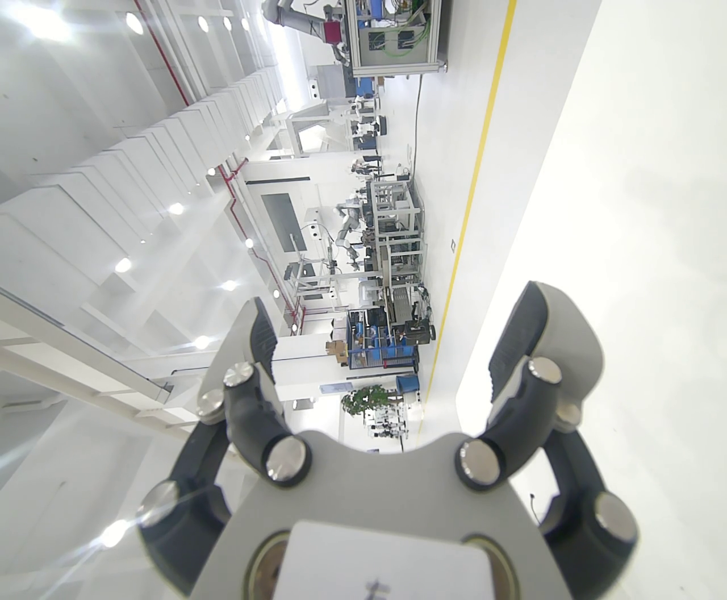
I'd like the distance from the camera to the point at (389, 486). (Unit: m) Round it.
0.06
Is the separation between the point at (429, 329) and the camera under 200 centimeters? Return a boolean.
False
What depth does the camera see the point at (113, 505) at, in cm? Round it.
385
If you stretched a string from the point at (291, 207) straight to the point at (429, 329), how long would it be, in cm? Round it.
450
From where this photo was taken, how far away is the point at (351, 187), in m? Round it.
6.03
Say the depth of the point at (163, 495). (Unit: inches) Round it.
2
